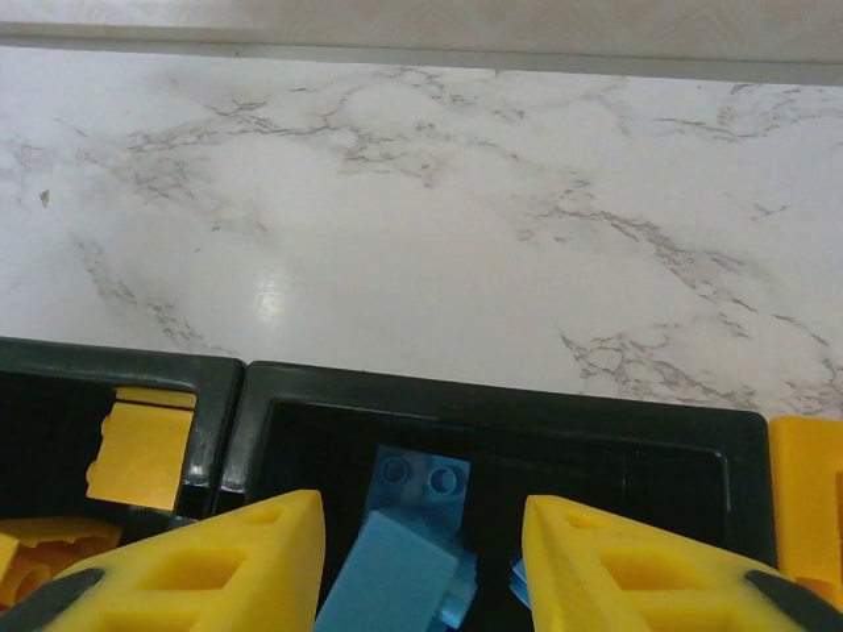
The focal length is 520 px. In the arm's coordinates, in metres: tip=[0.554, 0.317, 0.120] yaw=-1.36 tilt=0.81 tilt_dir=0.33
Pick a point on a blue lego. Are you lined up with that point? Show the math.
Blue lego: at (419, 481)
Where the gripper would land if it went straight down: (453, 522)
Gap right in the image ≈ -0.011 m
Gap up in the image ≈ 0.012 m
Image right, in the arm's axes = (cos(yaw), sin(yaw)) = (cos(-1.36), sin(-1.36)) = (0.209, -0.978)
Image up, in the arm's axes = (-sin(yaw), cos(yaw)) = (0.978, 0.209)
Move = gap right × image right + gap up × image up = -0.011 × (0.209, -0.978) + 0.012 × (0.978, 0.209) = (0.009, 0.013) m
Goal = tip + move = (0.554, 0.317) + (0.009, 0.013) = (0.563, 0.330) m
Length of the move = √(0.009² + 0.013²) = 0.016 m
Lined up (within 0.02 m)? 0.016 < 0.02, so yes
